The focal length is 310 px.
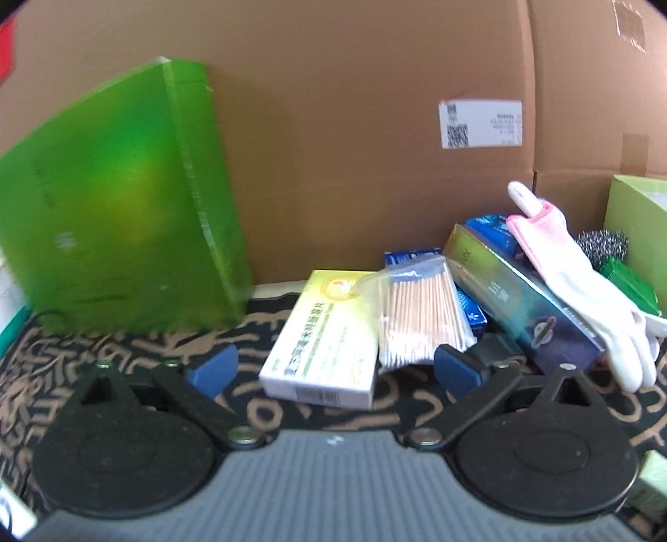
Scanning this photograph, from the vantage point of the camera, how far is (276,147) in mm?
235

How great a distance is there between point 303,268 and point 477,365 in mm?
215

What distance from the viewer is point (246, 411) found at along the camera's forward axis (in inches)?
6.94

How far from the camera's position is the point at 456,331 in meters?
0.183

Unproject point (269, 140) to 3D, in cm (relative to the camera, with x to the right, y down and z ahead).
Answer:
(-5.3, -10.6, 23.1)

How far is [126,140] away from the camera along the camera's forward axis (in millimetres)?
154

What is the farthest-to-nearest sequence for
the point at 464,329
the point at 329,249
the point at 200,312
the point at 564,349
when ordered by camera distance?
1. the point at 329,249
2. the point at 200,312
3. the point at 464,329
4. the point at 564,349

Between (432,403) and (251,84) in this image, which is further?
(251,84)

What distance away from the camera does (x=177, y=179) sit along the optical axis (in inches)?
6.88

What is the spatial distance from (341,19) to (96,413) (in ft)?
0.868

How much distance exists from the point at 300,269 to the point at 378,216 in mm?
90

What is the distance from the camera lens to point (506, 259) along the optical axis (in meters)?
0.195

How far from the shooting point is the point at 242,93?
20.9cm

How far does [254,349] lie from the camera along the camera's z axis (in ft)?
0.733

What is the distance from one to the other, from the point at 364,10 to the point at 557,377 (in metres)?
0.256

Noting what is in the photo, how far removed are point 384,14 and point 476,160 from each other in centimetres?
14.5

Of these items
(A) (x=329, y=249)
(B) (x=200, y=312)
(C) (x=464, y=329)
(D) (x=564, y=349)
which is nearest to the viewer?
(D) (x=564, y=349)

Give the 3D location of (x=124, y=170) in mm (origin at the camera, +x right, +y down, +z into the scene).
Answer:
(-142, -68, 165)

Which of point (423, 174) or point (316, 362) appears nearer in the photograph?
point (316, 362)

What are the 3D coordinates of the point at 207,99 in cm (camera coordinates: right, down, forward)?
(-9.9, -13.3, 19.9)

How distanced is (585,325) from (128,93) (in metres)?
0.313

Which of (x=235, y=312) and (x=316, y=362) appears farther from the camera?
(x=235, y=312)

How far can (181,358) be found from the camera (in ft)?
0.718
